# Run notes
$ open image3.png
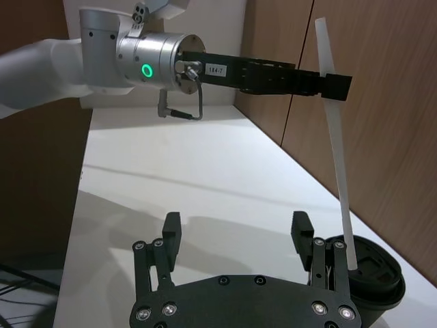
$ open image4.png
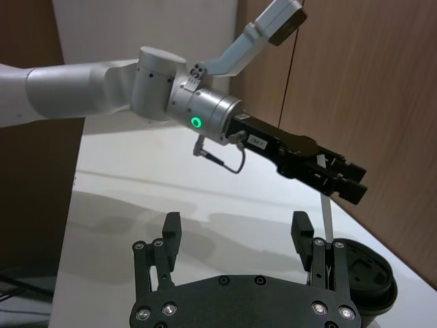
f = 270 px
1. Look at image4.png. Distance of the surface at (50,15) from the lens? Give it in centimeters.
71.8
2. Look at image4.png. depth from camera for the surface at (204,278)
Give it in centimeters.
37.4
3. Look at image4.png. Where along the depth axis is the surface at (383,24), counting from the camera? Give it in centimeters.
42.5
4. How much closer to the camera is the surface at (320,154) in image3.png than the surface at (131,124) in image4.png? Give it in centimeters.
18.5
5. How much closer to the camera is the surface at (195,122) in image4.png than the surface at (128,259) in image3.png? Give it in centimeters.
7.4
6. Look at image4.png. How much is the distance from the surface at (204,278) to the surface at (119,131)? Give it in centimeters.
51.7
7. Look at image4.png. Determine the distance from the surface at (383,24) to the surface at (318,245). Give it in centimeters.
43.9
